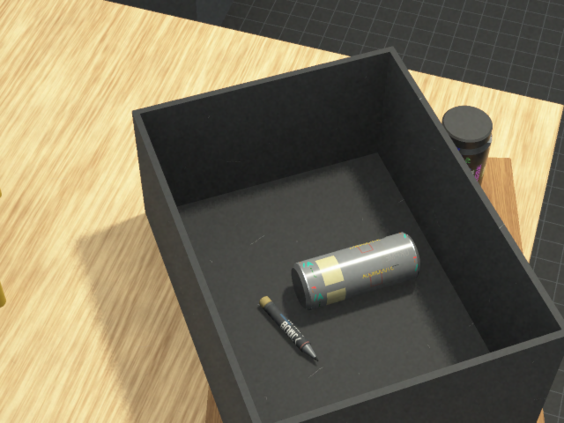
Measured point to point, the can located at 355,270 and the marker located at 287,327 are 9.4 cm apart.
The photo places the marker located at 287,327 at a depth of 117.0 cm.
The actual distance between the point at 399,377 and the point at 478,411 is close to 12.2 cm.
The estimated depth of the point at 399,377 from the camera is 114.7 cm.
